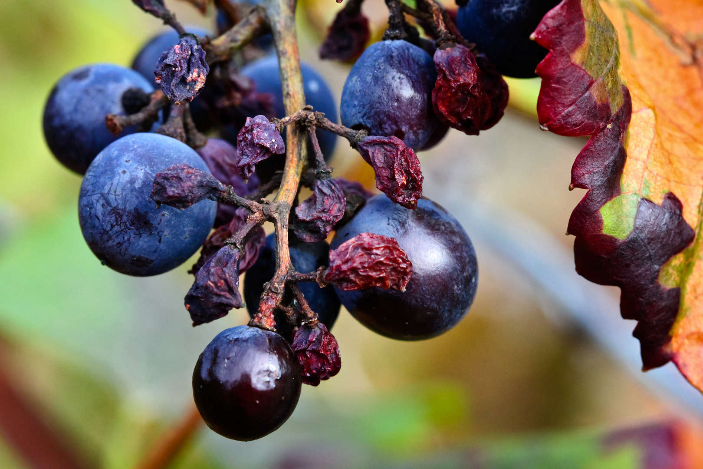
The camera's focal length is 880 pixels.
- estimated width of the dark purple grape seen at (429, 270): 1.5 centimetres
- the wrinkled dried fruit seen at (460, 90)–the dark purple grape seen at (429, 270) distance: 1.9 centimetres
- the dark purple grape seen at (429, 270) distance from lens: 9.3 centimetres
